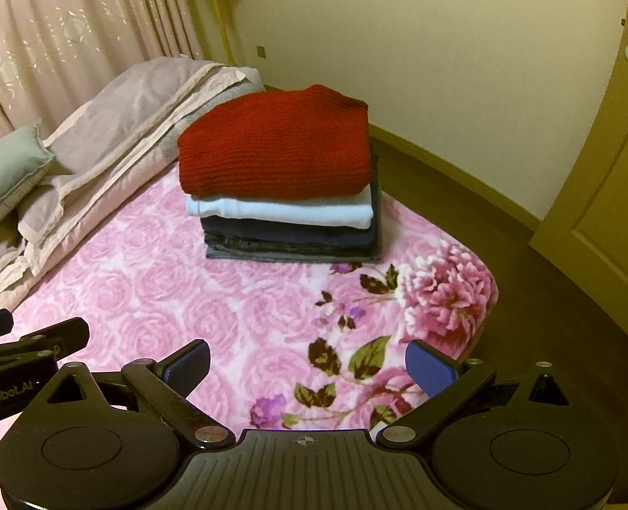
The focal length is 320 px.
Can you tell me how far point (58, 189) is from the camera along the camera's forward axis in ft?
1.966

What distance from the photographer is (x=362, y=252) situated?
559 millimetres

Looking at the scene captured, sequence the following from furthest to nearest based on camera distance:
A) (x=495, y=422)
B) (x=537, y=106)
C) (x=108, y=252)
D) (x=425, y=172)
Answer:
(x=425, y=172) > (x=537, y=106) > (x=108, y=252) > (x=495, y=422)

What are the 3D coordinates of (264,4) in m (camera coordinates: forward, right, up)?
(1.618, -0.309, 1.641)

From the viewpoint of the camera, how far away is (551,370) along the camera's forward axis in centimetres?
7.2

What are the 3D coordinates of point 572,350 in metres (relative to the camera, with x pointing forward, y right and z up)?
(0.939, 1.041, -0.369)

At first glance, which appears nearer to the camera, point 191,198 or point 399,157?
point 191,198

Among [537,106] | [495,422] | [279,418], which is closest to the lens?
[495,422]

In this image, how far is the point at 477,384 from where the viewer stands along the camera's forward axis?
7.4cm

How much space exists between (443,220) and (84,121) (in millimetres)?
1495

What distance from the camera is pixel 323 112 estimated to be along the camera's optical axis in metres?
0.501

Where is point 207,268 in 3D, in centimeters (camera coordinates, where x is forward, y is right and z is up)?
(61.9, -21.1, -2.6)

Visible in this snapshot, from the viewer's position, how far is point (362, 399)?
0.444 metres

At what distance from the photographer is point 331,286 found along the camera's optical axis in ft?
1.852

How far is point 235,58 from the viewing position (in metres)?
2.190

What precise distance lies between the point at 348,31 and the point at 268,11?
25.88 inches

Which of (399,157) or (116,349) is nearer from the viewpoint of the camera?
(116,349)

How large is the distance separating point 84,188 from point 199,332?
1.628ft

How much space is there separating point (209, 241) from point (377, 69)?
4.592 feet

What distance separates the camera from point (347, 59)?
1.564 m

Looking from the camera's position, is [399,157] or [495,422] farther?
[399,157]

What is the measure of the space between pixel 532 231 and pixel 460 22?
1015 mm

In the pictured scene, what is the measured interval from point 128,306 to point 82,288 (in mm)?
172
